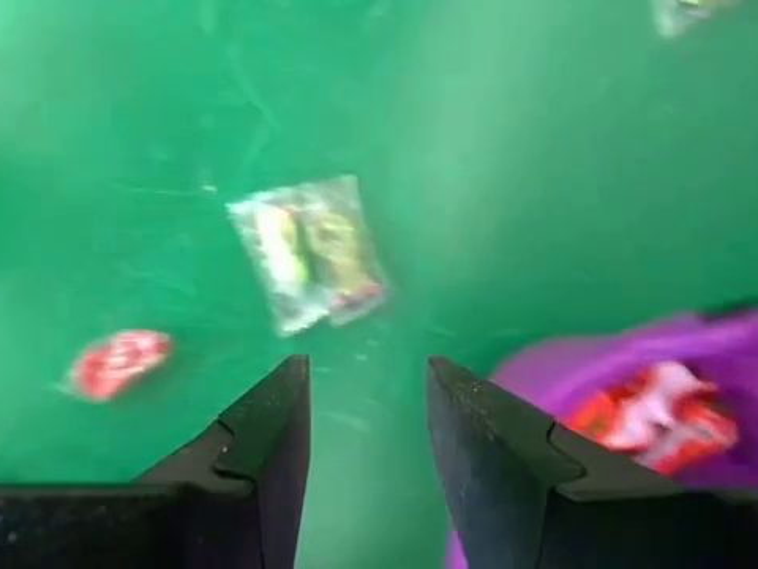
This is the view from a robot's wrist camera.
Report the distance the small candy at [114, 362] lies ahead of the fingertips along the gripper's heading. Answer in centimeters. Tell me briefly.
Approx. 15.0 cm.

Quick one: lateral offset from the jaws to the small candy at [114, 362]? Answer in centimeters. Tell me briefly.
About 12.5 cm left.

